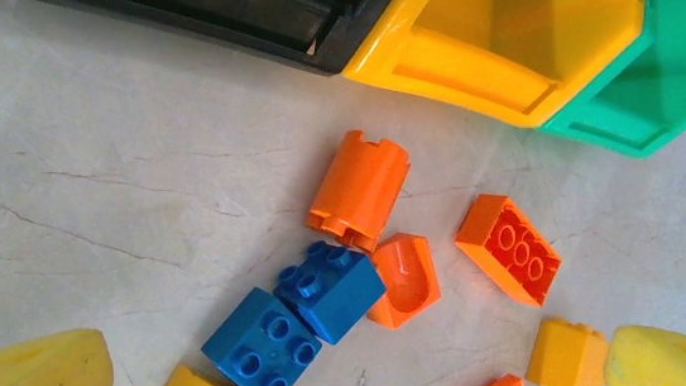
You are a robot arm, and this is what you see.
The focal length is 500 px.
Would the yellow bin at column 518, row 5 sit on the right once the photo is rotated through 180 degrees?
no
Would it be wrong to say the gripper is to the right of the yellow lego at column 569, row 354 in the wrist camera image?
yes
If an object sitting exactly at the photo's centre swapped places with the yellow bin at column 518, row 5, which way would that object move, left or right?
right
